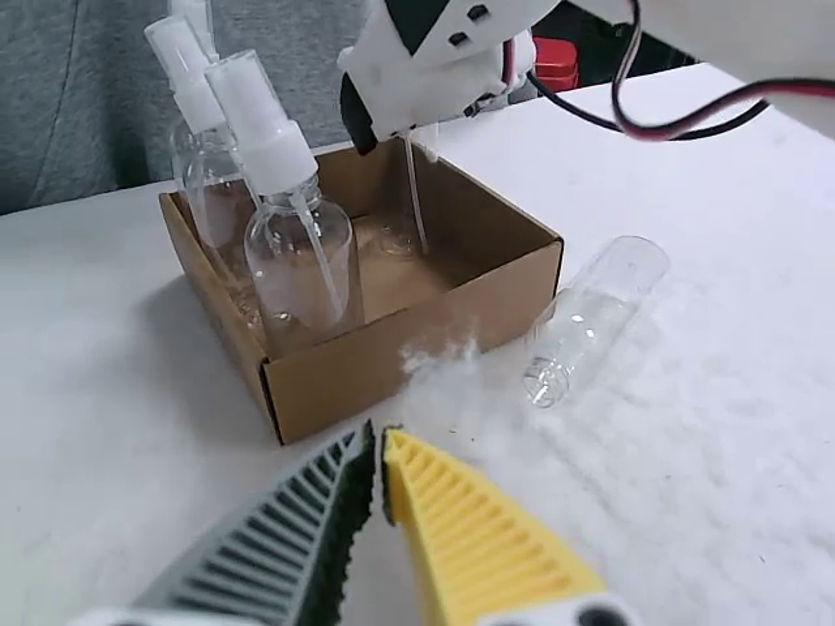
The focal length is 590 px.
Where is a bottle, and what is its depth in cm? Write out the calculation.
Position in the image: (300, 241)
Opposite edges: (252, 51), (323, 340)
Size in the image = √((323 - 252)² + (340 - 51)²) = 298 px
Physical size ≈ 10.7 cm
Depth = focal length · physical size / size in the image = 590 · 10.7 / 298 = 21.2 cm
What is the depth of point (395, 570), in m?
0.213
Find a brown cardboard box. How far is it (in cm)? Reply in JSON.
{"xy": [485, 281], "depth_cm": 26.1}
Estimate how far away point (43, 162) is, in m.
0.398
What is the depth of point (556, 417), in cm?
26.4
